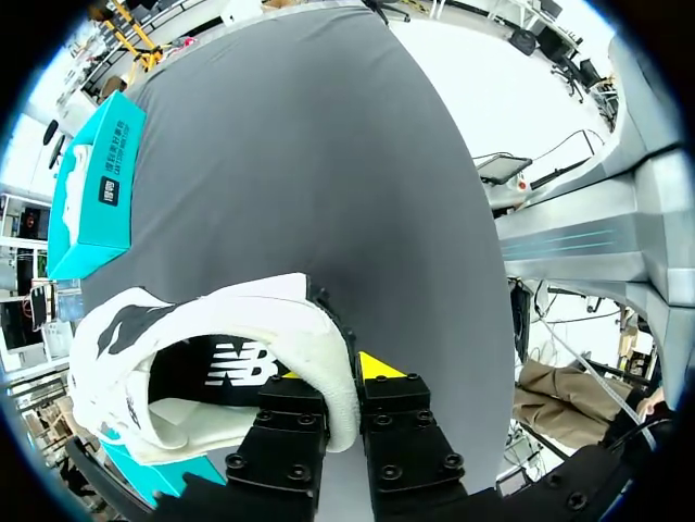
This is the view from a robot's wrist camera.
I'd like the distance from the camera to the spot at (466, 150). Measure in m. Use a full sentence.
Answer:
Looking through the camera, the spot at (466, 150) is about 0.320 m away.
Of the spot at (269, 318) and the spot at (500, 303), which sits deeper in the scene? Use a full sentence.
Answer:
When the spot at (269, 318) and the spot at (500, 303) are compared by camera distance, the farther is the spot at (500, 303).
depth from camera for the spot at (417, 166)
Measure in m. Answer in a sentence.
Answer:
The camera's distance to the spot at (417, 166) comes out to 0.316 m.
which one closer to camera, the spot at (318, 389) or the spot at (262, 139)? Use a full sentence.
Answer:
Looking at the spot at (318, 389) and the spot at (262, 139), what sits nearer the lens is the spot at (318, 389).
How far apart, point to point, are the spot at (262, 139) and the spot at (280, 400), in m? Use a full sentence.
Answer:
The straight-line distance between the spot at (262, 139) and the spot at (280, 400) is 0.368 m.
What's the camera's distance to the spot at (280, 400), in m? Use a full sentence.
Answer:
The distance between the lens and the spot at (280, 400) is 0.072 m.
